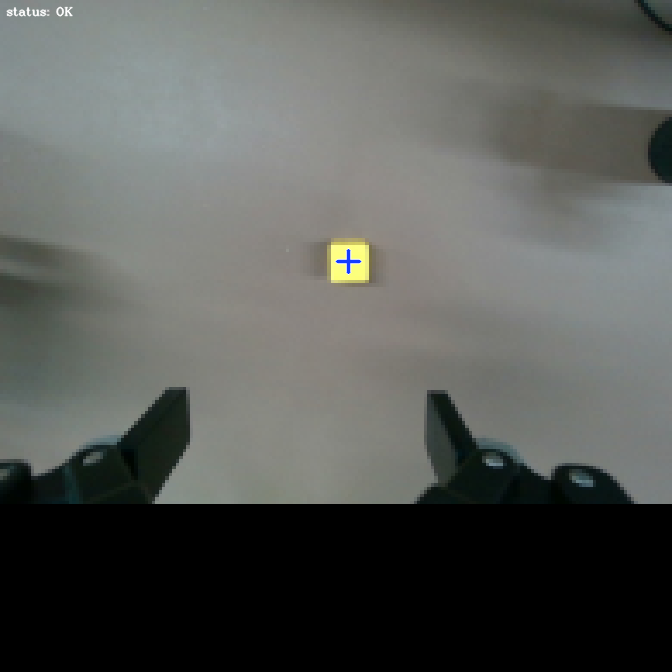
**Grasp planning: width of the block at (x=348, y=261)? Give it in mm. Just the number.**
53

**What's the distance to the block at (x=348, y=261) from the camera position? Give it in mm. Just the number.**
518

